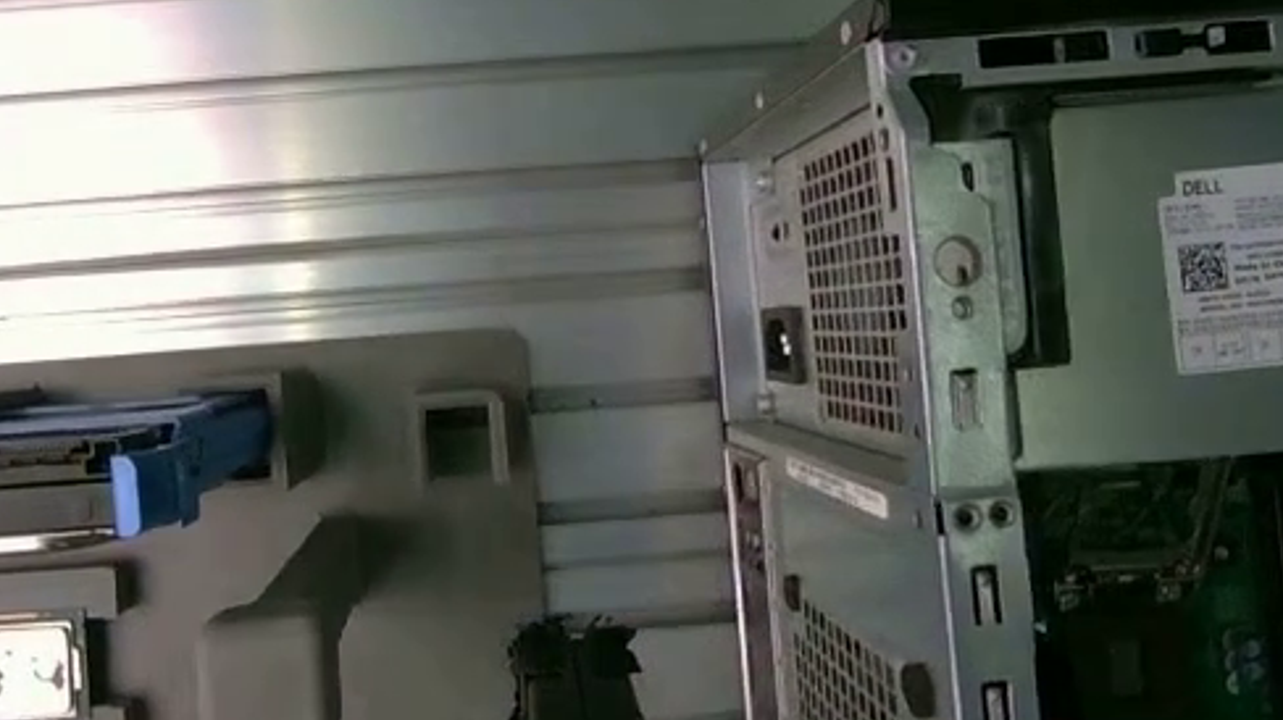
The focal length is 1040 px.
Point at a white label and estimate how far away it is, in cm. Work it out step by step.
Location: (1244, 229)
Opposite edges: (1242, 169), (1260, 366)
Size in the image = √((1260 - 1242)² + (366 - 169)²) = 198 px
Actual size ≈ 4.1 cm
Depth = focal length × actual size / size in the image = 1040 × 4.1 / 198 = 21.5 cm
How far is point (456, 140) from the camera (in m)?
0.373
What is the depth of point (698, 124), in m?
0.374
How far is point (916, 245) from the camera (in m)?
0.201
